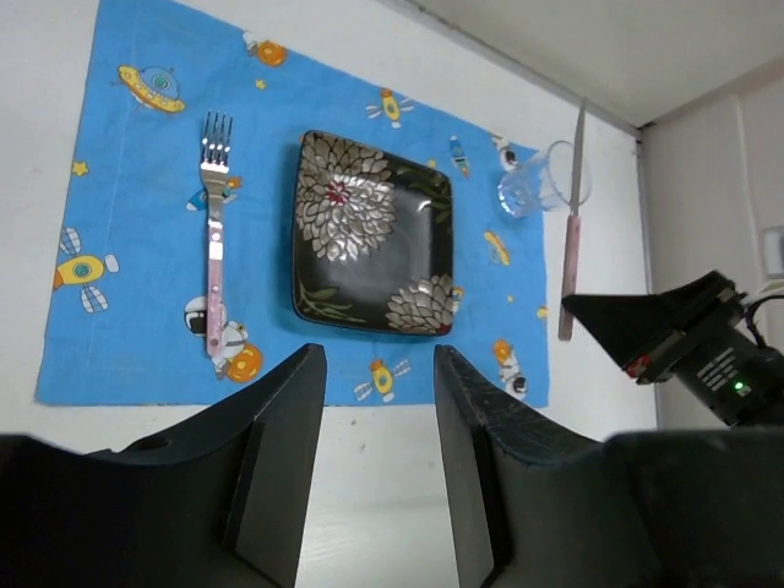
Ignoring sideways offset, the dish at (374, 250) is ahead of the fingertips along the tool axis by 27.7 cm.
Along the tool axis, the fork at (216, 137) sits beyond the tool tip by 30.6 cm.
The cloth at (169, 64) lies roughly 40.1 cm from the fingertips.
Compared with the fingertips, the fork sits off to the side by 15.5 cm to the left.
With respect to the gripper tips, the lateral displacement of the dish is 1.5 cm to the left.
